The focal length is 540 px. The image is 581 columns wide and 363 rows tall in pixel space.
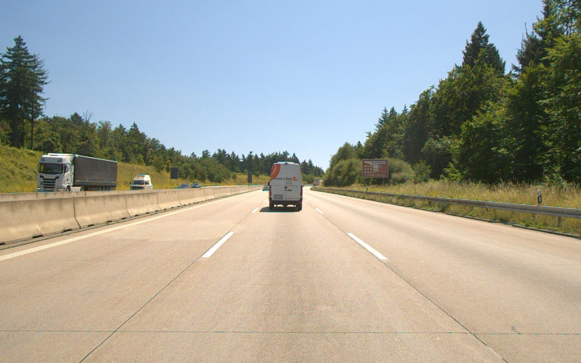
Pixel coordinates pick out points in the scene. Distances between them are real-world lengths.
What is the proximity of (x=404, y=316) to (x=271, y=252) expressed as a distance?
19.3 feet

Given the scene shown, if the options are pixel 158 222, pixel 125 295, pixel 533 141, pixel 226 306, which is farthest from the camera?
pixel 533 141

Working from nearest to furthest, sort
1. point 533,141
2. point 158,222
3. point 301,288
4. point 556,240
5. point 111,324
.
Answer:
1. point 111,324
2. point 301,288
3. point 556,240
4. point 158,222
5. point 533,141

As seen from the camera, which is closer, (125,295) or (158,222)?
(125,295)

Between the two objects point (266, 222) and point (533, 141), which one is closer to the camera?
point (266, 222)

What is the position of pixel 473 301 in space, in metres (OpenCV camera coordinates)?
(2.36, 1.48, 6.91)

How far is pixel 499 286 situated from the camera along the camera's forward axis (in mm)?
7924

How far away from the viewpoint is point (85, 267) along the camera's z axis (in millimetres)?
9449

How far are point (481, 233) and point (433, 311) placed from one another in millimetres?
11453

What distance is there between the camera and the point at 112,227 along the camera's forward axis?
1793 cm

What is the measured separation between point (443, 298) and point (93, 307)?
4.46 m

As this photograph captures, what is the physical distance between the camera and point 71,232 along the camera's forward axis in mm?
16115

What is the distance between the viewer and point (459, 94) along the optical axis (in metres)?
75.7

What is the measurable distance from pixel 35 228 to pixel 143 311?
9.65 metres

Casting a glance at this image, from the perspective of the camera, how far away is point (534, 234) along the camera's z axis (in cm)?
1637

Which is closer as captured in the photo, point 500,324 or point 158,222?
point 500,324

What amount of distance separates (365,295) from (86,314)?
138 inches

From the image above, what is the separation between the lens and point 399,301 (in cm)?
700

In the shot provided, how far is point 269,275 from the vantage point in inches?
347

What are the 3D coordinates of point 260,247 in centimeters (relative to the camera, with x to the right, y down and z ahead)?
(-70, 148, 1263)

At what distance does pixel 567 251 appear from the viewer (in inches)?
480

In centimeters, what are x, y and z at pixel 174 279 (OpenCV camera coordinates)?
(-183, 146, 846)

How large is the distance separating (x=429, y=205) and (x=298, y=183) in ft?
32.1
